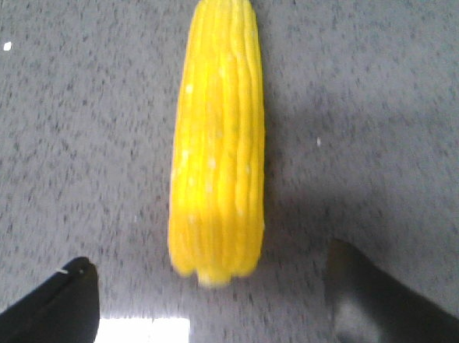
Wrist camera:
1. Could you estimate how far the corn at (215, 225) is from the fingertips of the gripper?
The corn at (215, 225) is 72 mm away.
